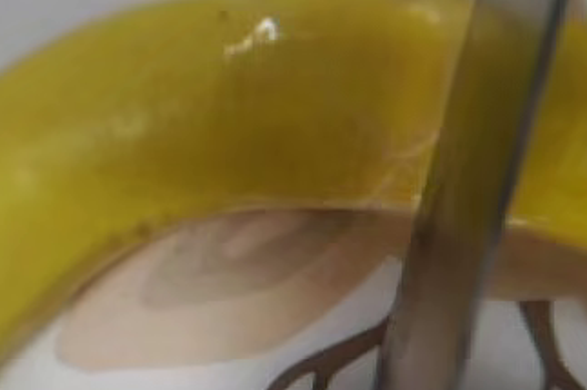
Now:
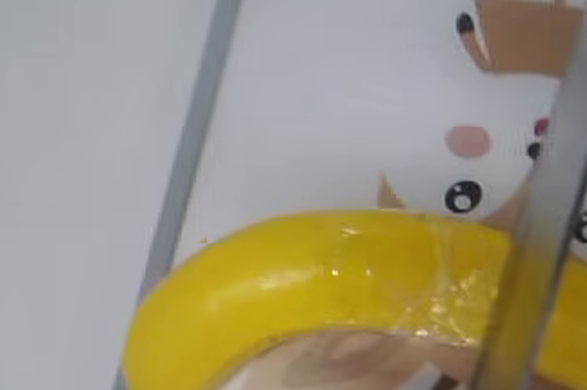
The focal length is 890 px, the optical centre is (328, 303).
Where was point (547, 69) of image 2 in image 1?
out of view
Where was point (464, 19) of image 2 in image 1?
out of view
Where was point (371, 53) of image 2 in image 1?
out of view
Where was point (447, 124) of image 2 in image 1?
out of view
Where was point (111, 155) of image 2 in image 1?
out of view
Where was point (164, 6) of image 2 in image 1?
out of view
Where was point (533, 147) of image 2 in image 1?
out of view
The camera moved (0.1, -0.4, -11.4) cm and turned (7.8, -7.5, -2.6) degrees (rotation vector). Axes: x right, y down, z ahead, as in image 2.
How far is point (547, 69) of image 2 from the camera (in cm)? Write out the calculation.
In image 1: out of view, so can't triangulate
Depth by eye: about 27.2 cm
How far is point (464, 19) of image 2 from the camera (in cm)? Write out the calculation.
In image 1: out of view, so can't triangulate
Depth by eye: about 27.6 cm
